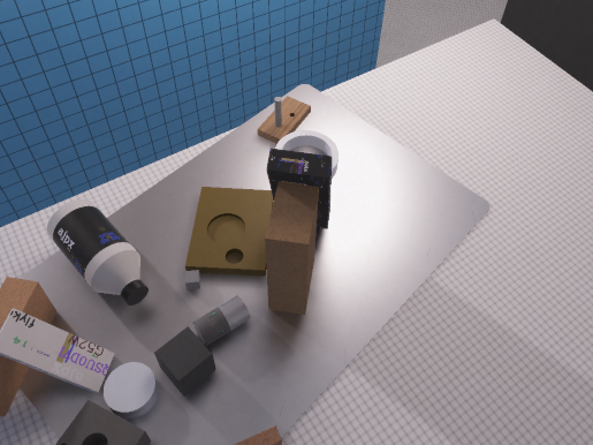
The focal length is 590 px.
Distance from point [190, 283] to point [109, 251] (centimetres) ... 10.6
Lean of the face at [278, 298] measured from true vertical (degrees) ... 0
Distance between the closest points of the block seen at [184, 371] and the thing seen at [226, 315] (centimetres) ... 0.8
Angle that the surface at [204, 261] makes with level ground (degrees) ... 2
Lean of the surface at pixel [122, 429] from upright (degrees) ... 90
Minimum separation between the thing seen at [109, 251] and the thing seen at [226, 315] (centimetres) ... 6.9
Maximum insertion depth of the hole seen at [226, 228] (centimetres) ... 0.6
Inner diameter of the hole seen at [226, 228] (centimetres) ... 5.2
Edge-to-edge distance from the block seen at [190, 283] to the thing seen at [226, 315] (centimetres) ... 4.6
